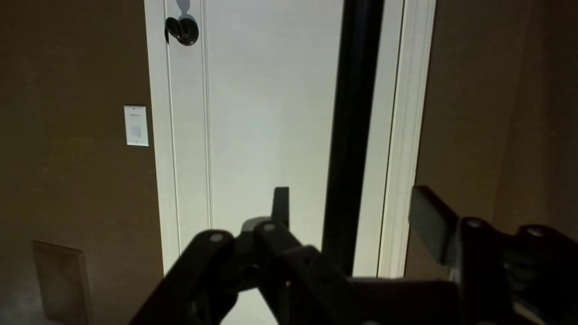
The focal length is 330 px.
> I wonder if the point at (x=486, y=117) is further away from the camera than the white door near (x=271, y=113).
No.
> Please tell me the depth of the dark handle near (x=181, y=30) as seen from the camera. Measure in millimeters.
845
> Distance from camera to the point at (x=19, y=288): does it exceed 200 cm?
No.
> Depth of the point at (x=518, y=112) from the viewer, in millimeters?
694
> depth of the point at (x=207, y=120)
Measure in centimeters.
90.2
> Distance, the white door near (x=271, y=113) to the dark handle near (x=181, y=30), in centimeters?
31.0
